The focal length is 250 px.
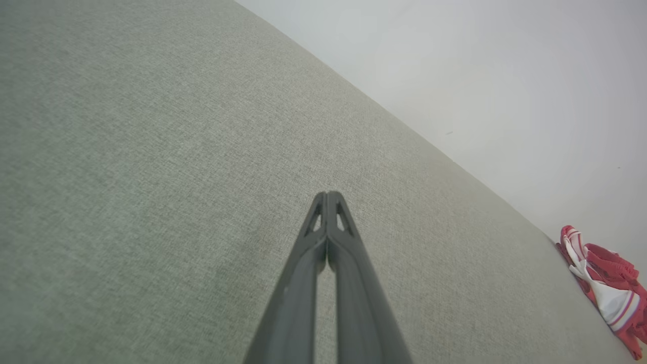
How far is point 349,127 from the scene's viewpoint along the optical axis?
298mm

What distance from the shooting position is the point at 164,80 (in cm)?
19.5

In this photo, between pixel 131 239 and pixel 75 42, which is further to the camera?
pixel 75 42

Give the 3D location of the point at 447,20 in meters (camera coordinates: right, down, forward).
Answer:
(0.256, -0.357, 0.494)

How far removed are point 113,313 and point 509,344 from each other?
1.045 feet

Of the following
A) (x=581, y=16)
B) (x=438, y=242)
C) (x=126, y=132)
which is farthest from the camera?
(x=581, y=16)

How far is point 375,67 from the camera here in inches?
22.63

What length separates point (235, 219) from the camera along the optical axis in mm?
161

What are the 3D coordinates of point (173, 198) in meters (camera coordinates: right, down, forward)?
(-0.092, 0.003, 0.149)

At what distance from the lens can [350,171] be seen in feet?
0.801

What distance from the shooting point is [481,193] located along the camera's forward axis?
1.399 ft

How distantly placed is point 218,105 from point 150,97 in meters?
0.049

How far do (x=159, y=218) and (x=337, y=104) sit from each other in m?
0.249

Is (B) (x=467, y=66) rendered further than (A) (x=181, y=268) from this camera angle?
Yes

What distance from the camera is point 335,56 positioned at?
57.8cm

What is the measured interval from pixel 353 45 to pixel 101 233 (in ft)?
1.944

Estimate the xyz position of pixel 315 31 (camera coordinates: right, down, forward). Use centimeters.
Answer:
(-1.8, -37.0, 55.4)

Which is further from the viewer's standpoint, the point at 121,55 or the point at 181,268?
the point at 121,55

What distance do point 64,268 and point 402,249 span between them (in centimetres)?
22.4

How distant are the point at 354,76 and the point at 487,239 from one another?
0.465m

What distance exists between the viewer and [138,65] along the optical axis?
19.1cm

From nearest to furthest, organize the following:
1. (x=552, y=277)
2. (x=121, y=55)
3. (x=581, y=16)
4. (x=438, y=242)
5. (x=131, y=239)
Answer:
(x=131, y=239) → (x=121, y=55) → (x=438, y=242) → (x=552, y=277) → (x=581, y=16)

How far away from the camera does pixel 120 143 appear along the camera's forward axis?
5.90 inches
